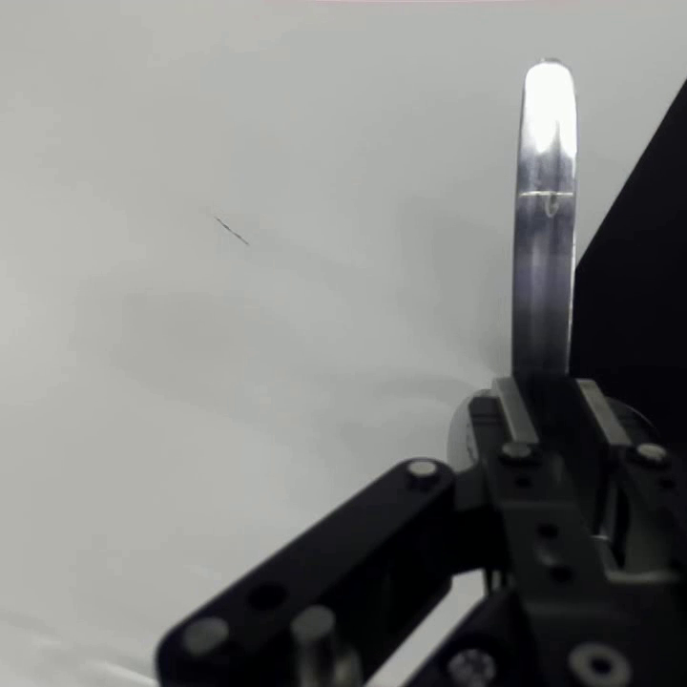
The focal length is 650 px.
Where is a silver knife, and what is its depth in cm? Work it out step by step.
Location: (543, 277)
Endpoints: (539, 374), (551, 61)
Apparent span = √((551 - 539)² + (374 - 61)²) = 313 px
True span ≈ 7.7 cm
Depth = focal length · true span / apparent span = 650 · 7.7 / 313 = 16.0 cm
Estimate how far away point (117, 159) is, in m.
0.32
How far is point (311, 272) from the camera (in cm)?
33.5
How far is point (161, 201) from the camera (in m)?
0.33
